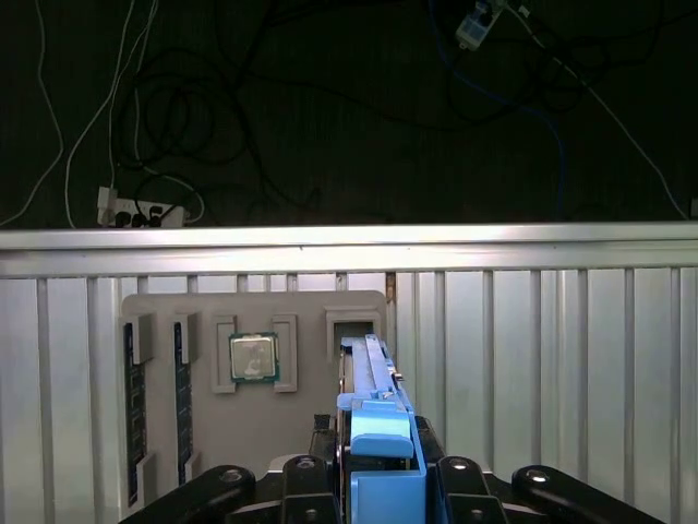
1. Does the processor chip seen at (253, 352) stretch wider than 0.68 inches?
Yep.
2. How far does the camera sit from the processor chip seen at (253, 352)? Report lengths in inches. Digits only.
12.9
